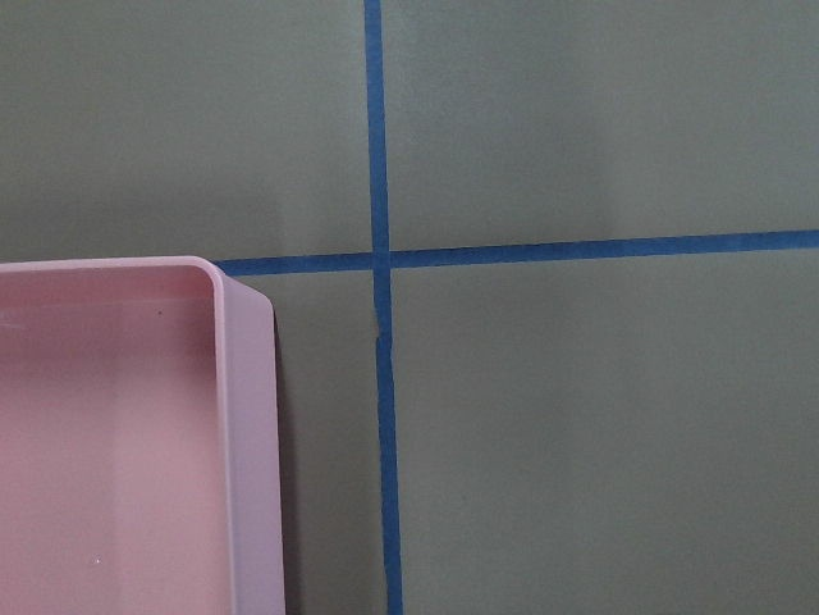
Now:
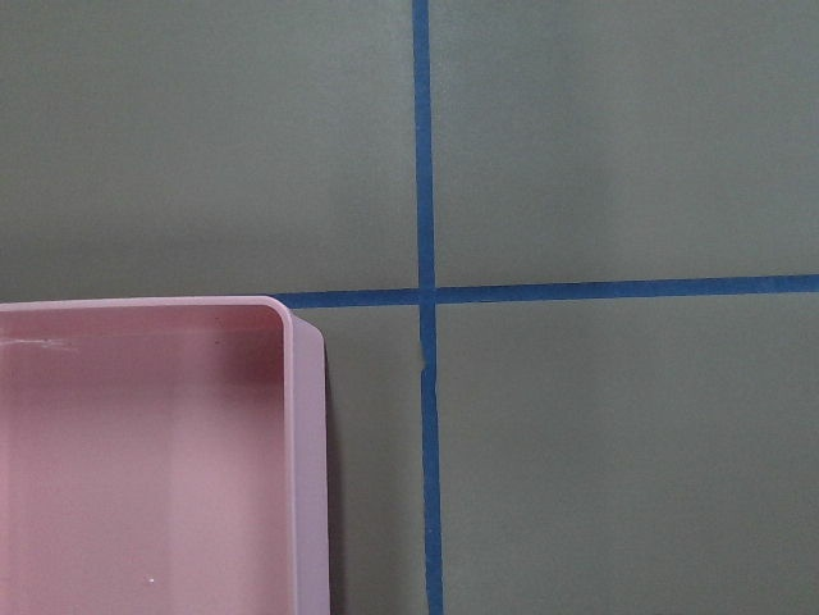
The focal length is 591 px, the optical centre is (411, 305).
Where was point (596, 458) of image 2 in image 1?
[560, 426]
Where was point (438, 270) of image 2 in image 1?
[392, 233]
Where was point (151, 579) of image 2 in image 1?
[98, 560]
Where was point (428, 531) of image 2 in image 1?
[385, 506]
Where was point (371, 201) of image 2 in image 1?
[321, 161]
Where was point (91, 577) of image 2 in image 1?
[32, 563]
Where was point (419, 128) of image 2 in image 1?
[370, 82]
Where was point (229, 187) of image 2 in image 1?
[169, 148]
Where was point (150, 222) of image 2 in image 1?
[85, 187]
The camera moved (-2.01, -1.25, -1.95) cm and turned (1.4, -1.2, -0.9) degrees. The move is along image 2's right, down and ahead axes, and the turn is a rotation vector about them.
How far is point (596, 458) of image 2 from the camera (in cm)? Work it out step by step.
Match in image 1: (560, 426)
Lens distortion: small
Corrected for the turn = (560, 426) rotated by (-1.4, 1.2, 0.9) degrees = (572, 444)
Shift in x = 572 - 596 = -24 px
Pixels from centre = 572 - 411 = 161 px
Depth = (focal length × move right - pixels from centre × move ahead) / shift = (591 × (-2.01) - 161 × (-1.95)) / (-24) = (-1187.91 - (-313.95)) / (-24) = -873.96 / (-24) = 36.4 cm
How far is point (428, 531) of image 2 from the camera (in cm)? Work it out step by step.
Match in image 1: (385, 506)
Lens distortion: small
Corrected for the turn = (385, 506) rotated by (-1.4, 1.2, 0.9) degrees = (394, 522)
Shift in x = 394 - 428 = -34 px
Pixels from centre = 394 - 411 = -17 px
Depth = (focal length × move right - pixels from centre × move ahead) / shift = (591 × (-2.01) - (-17) × (-1.95)) / (-34) = (-1187.91 - 33.15) / (-34) = -1221.06 / (-34) = 35.9 cm
